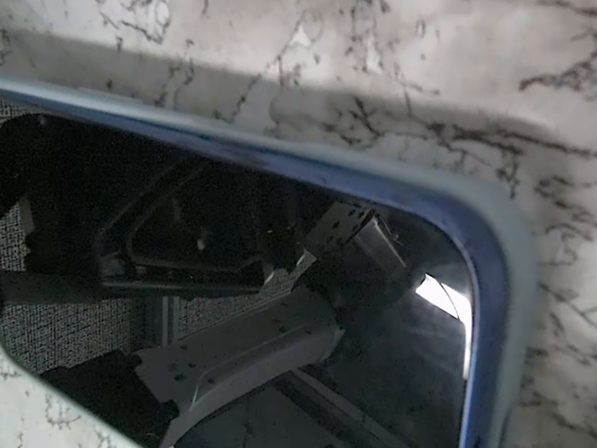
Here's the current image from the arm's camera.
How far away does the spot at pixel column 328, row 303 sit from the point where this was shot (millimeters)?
109 millimeters.
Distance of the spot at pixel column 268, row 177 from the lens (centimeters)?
10.9 centimeters.
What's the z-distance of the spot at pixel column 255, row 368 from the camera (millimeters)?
120 millimeters.
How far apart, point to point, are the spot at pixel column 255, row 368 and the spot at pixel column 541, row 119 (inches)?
2.9 inches.
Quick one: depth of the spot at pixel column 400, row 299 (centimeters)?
9.8 centimeters.
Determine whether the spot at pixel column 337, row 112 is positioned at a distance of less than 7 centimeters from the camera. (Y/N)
N.
